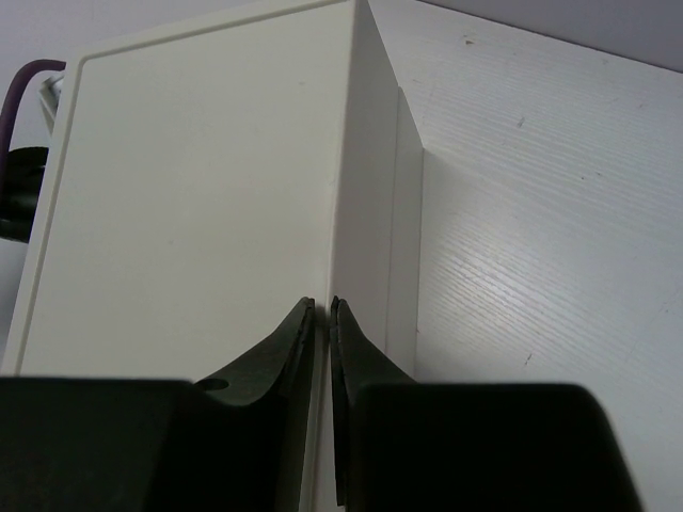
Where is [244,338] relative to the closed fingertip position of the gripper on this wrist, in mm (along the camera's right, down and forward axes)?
(-29, 11, 1)

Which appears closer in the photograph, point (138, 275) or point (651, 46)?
point (138, 275)

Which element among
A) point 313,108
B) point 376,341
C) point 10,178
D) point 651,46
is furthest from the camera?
point 10,178

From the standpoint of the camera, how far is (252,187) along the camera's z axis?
162 millimetres

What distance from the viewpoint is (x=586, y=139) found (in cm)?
27.1

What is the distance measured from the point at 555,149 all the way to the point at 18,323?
0.321 m

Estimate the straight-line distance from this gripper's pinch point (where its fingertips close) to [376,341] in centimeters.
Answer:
4.3

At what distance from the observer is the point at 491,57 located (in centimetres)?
30.6

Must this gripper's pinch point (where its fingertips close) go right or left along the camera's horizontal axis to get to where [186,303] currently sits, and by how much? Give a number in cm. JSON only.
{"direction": "left", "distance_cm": 5.4}

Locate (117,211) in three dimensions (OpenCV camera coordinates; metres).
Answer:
(-0.099, -0.023, 0.184)

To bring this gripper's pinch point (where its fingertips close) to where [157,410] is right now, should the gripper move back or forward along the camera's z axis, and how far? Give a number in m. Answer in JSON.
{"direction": "back", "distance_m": 0.117}

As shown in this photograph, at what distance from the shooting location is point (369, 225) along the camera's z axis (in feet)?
0.590

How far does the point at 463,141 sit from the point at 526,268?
0.101 metres

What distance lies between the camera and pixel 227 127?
17.2 cm

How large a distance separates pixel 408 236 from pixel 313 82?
116 mm

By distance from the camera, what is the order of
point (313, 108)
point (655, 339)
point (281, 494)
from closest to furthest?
point (281, 494)
point (313, 108)
point (655, 339)

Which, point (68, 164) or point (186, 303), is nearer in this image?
point (186, 303)

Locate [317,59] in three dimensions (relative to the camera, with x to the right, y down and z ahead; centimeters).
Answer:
(-1.0, -8.0, 16.4)

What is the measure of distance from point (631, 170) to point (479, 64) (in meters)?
0.129

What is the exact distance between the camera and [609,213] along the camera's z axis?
0.258 meters

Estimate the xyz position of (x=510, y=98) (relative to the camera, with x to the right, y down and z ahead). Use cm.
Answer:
(12.0, -11.6, 29.4)

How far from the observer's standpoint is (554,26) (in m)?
0.294

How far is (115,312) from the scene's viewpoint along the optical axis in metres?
0.174

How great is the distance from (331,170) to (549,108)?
21.0 cm

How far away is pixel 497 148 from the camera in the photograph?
0.952 ft

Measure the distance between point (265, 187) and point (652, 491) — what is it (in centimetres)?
25.9

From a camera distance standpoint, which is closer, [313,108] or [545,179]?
[313,108]
